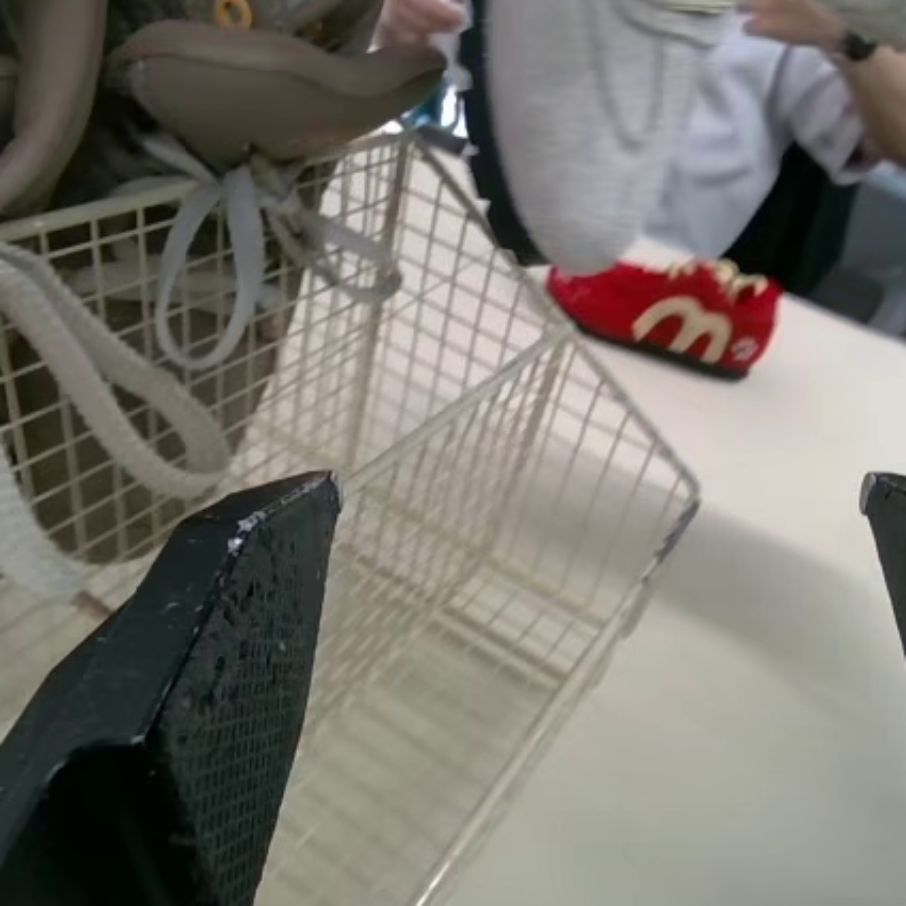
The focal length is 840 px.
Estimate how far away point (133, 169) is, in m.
0.185
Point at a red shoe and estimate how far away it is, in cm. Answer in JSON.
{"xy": [704, 316], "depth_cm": 57.8}
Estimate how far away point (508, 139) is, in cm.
19.8
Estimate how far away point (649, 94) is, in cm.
19.5
